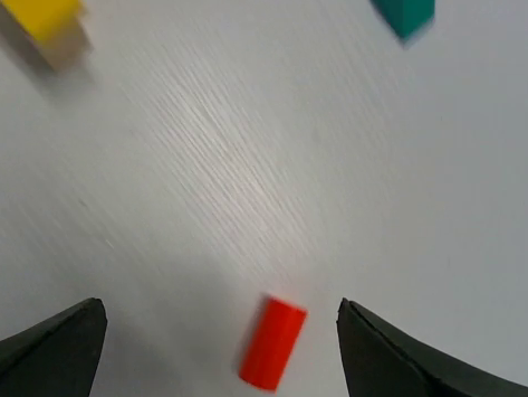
Question: If someone crossed the teal block at [406, 8] over to the gripper's opposite side, would it move right or left as seen by the camera?
Answer: left

Question: Seen from the wrist camera, if the arm fetches the teal block at [406, 8] and brings it back to the gripper's starting point, is the trip back a move to the left?
Answer: yes

